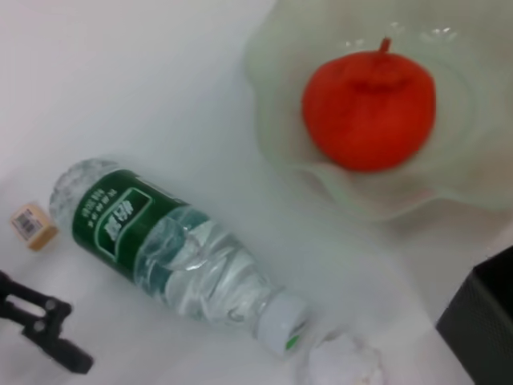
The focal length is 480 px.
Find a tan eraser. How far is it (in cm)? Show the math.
Location: (32, 225)
Edges: (19, 208), (47, 242)
Size in pixels = sqrt((47 - 19)^2 + (242 - 208)^2) = 44 px
True size ≈ 3.4 cm
Depth = focal length * true size / size in pixels = 480 * 3.4 / 44 = 37.1 cm
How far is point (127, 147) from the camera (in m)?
0.385
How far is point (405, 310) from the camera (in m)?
0.290
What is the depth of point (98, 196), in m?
0.296
